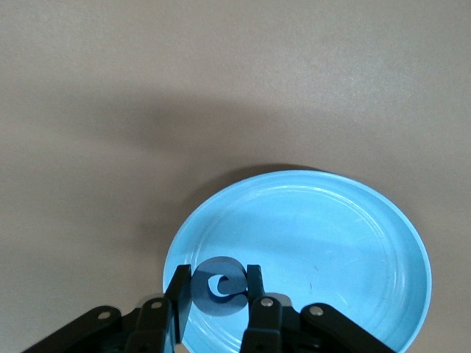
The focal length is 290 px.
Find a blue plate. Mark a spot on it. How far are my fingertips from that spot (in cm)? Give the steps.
Where the fingertips would meet: pixel (218, 281), depth ≈ 16.4 cm
Blue plate: pixel (329, 242), depth ≈ 22.2 cm
Ahead = object depth - fingertip depth = 22.2 - 16.4 = 5.8 cm
Right of the fingertips ≈ 8.3 cm
Down from the fingertips ≈ -0.9 cm
Straight-line distance = √(ahead² + right² + down²) = √(5.8² + 8.3² + (-0.9)²) = 10.2 cm
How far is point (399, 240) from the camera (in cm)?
20.5
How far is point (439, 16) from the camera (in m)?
0.18
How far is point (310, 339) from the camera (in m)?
0.10
